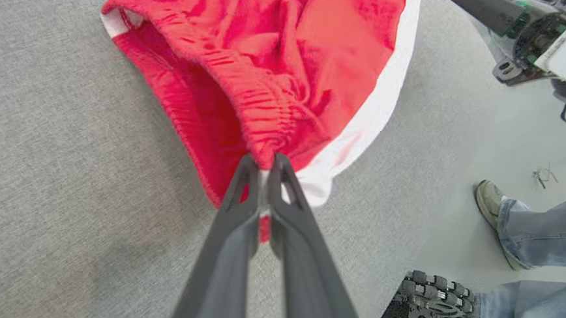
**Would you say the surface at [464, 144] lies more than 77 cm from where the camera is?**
No.

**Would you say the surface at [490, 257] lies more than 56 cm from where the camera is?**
Yes.

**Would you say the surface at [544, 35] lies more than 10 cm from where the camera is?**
Yes.

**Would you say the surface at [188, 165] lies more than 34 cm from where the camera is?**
No.

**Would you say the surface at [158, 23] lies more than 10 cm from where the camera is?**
Yes.

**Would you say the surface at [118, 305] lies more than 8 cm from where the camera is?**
Yes.

